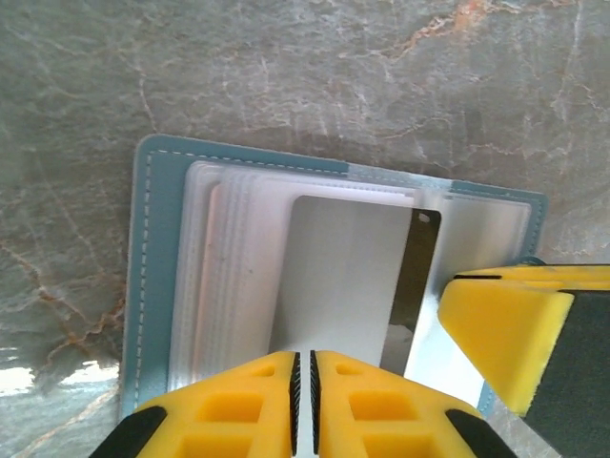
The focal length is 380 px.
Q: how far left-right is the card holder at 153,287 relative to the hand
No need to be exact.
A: Left: 4 centimeters
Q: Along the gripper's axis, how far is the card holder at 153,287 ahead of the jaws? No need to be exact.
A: 1 centimeter
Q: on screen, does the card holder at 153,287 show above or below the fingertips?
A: Above
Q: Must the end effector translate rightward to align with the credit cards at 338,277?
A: Yes
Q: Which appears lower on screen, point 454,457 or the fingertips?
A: Point 454,457
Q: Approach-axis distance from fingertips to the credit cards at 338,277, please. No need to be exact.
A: 3 centimeters
